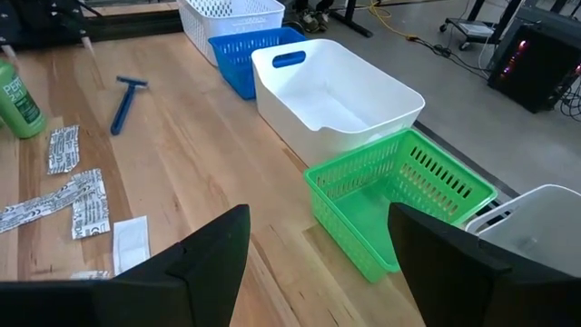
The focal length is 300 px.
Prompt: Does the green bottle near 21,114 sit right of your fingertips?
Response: no

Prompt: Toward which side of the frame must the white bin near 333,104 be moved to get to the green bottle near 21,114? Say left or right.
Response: left

